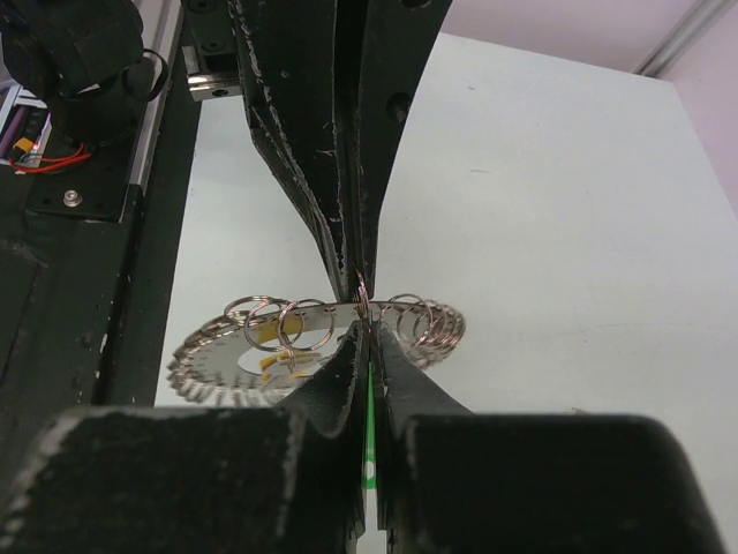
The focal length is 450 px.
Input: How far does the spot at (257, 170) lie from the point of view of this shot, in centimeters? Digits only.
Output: 45.3
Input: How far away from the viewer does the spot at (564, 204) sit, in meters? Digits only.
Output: 0.540
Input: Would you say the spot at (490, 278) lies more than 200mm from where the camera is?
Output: yes
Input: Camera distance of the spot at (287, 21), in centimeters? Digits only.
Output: 10.0
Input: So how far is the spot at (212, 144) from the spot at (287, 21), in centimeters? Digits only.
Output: 39.1
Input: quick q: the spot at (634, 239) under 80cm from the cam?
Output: yes
